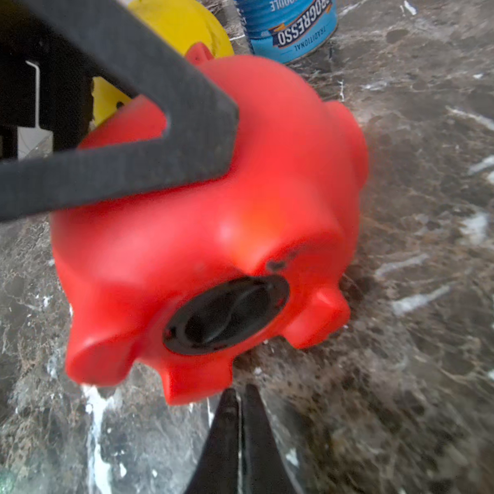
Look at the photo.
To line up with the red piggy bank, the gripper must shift left.
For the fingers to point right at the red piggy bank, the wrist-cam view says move up.
